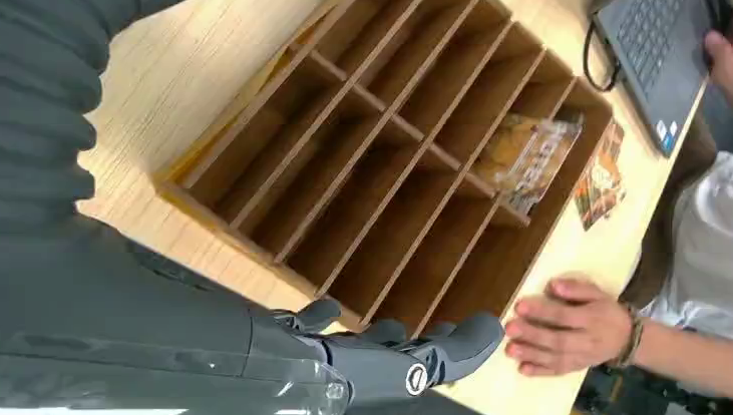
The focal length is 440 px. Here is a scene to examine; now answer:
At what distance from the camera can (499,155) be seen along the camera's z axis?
0.256 m

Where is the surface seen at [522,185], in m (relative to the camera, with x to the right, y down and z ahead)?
(0.087, -0.012, 0.237)

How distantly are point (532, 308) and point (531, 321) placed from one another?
1.7cm

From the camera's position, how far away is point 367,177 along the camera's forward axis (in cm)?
26.8

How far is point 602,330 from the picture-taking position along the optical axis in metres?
0.484

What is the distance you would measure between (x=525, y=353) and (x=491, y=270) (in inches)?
11.53

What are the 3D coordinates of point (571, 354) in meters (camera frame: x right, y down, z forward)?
(0.236, 0.170, 0.482)

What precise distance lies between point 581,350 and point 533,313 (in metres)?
0.070

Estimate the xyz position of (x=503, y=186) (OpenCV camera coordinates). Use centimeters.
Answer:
(7.8, -1.1, 24.2)

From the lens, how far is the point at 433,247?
0.837ft

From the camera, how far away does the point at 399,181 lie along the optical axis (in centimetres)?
23.4

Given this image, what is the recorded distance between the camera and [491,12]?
10.46 inches

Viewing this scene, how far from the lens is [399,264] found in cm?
22.9

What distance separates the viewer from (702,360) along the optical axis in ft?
1.576

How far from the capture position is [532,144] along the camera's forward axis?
9.79 inches
